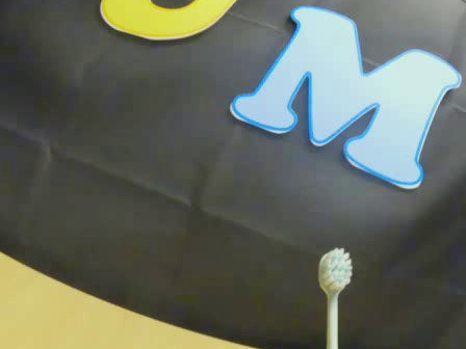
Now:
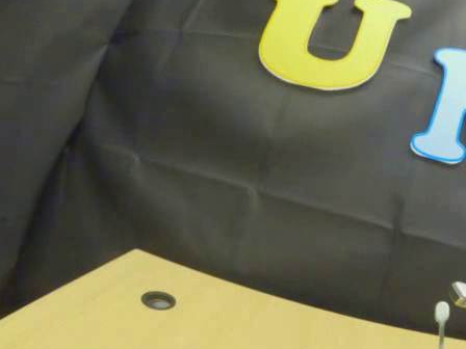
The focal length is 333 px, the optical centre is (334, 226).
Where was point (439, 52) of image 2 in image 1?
[298, 9]
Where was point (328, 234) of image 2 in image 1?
[115, 207]
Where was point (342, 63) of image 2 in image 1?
[180, 12]
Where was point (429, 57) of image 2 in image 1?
[284, 14]
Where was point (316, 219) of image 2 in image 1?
[105, 188]
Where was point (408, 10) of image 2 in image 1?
out of view
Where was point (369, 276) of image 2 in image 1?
[160, 264]
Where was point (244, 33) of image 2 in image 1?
out of view
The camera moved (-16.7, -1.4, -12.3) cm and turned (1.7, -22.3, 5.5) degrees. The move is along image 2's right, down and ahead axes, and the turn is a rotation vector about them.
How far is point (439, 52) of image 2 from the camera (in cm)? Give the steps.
In image 1: (298, 9)
Lens distortion: too large to triangulate
Depth by eye ≈ 68.7 cm
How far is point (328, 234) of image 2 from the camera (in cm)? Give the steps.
In image 1: (115, 207)
Lens distortion: too large to triangulate
Depth by eye ≈ 77.3 cm
